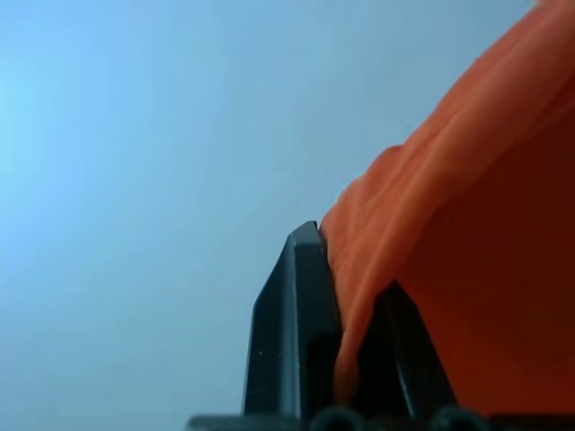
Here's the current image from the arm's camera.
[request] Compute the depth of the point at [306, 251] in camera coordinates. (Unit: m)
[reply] It's 0.074m away.
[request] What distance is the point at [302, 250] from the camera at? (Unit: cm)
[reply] About 7.4cm.
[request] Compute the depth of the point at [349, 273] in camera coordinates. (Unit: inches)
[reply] Depth: 2.6in.
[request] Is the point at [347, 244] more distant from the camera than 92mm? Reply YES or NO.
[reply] NO.
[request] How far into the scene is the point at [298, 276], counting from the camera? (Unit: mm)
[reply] Maybe 68mm.
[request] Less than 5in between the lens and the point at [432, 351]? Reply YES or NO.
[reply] YES.
